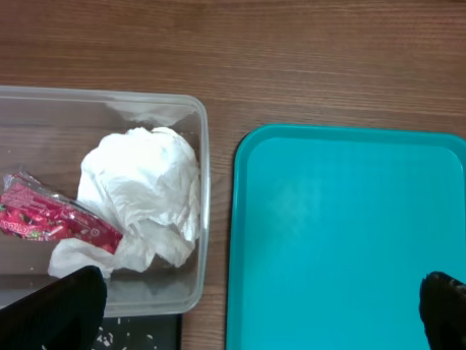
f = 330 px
Is the white napkin seen at (139,178) still farther away than 0.5 m along the line the tool tip is pointing? (Y/N) Answer: N
distance left right from fingers to the white napkin seen at (139,178), in m? Use signs: + is left. Answer: 0.131
